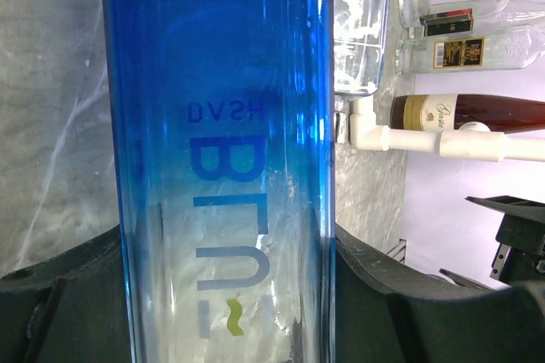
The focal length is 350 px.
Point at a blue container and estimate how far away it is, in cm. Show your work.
Location: (221, 42)
Endpoints: (116, 171), (332, 170)
Size in pixels = √((332 - 116)² + (171 - 170)²) = 216 px
Actual size ≈ 5.8 cm
Distance from the camera = focal length × actual size / size in pixels = 350 × 5.8 / 216 = 9.4 cm
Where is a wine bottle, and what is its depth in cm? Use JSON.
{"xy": [416, 9], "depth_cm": 61.2}
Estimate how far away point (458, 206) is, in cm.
78.2
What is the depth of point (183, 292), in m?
0.095
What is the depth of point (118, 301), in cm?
9.4
